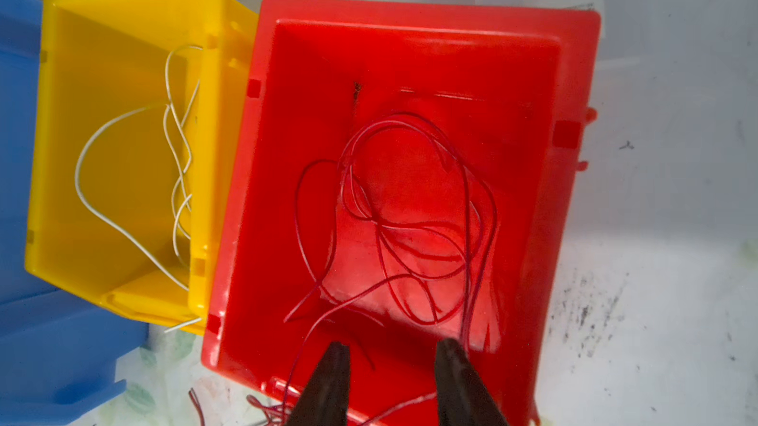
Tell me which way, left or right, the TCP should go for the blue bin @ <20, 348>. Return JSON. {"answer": "left"}
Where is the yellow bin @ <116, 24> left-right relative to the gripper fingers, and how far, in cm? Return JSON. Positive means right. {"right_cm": -15.6}
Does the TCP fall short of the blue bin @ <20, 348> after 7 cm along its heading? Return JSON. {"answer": false}
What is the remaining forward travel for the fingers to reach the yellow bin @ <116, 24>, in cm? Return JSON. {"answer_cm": 13.7}
